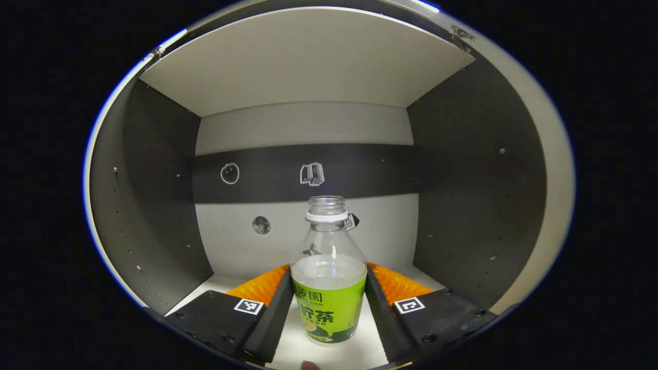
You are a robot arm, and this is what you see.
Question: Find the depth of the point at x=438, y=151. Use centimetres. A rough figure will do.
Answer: 26 cm

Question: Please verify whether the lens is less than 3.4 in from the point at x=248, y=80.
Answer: nope

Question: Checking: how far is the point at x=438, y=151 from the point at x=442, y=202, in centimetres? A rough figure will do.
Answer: 11 cm

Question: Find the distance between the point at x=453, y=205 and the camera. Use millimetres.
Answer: 228 mm

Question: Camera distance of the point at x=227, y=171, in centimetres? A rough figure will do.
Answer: 28 cm

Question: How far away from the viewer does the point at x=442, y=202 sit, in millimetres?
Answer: 259 mm

